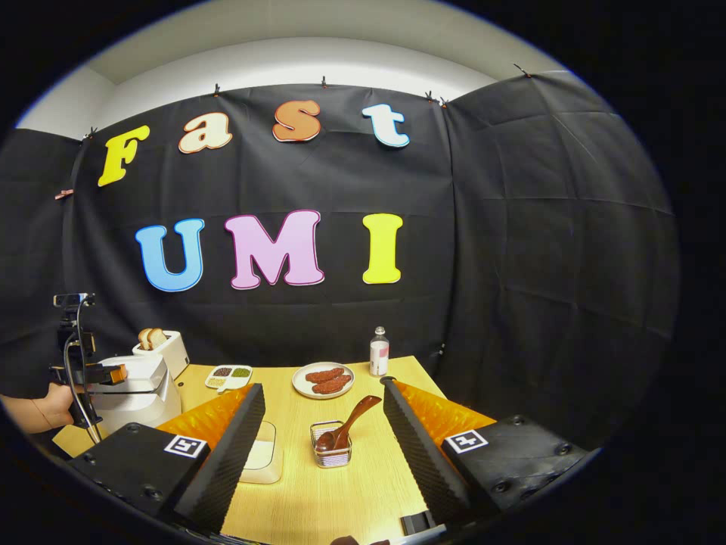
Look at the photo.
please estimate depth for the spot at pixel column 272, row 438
About 0.421 m
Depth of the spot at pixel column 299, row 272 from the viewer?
About 0.879 m
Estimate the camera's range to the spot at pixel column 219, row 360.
About 0.831 m
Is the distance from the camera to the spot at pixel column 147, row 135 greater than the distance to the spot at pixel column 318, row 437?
Yes
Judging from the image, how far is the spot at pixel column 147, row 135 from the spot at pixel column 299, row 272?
About 1.010 m
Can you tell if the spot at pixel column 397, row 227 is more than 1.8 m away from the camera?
No
